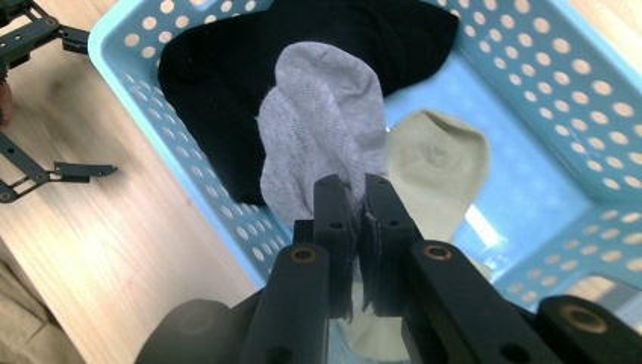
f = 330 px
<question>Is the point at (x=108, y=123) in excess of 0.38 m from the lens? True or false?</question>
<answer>False.</answer>
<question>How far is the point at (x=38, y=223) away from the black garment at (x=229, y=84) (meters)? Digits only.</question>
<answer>0.202</answer>
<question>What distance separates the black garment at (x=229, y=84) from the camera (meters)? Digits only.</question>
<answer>0.252</answer>
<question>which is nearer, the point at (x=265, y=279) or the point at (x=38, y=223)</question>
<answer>point at (x=265, y=279)</answer>
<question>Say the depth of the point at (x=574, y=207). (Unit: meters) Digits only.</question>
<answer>0.230</answer>
